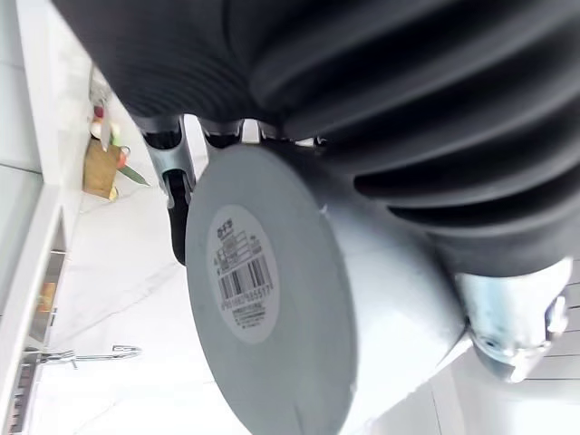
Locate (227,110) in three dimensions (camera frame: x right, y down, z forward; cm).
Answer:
(-2.0, -3.3, 7.8)

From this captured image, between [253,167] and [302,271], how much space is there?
3.3cm

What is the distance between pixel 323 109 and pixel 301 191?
0.064ft

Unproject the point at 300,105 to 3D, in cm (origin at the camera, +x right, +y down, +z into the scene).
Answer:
(0.1, -2.7, 6.1)

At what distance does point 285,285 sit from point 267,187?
1.08 inches

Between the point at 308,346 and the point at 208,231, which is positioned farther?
the point at 208,231

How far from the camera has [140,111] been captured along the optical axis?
0.280 ft

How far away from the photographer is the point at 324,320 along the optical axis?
0.220 ft

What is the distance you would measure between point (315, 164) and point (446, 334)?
5.7 centimetres

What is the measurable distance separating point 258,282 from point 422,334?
4.8cm

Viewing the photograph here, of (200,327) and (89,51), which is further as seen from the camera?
(200,327)

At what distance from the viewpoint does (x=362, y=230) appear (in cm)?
6.6

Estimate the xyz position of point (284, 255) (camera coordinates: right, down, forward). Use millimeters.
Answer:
(-4, 8, 75)

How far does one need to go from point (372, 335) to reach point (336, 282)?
15 millimetres

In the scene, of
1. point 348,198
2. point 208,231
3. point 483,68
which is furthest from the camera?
point 208,231

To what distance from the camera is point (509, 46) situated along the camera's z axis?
0.046 metres

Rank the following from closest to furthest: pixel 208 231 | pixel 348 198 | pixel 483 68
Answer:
pixel 483 68 < pixel 348 198 < pixel 208 231

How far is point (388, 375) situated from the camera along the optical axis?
6.7 cm

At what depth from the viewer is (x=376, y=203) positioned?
7.0 cm

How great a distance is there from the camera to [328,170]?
0.226ft

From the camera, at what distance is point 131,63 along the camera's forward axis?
0.218 feet

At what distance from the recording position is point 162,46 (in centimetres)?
6.1
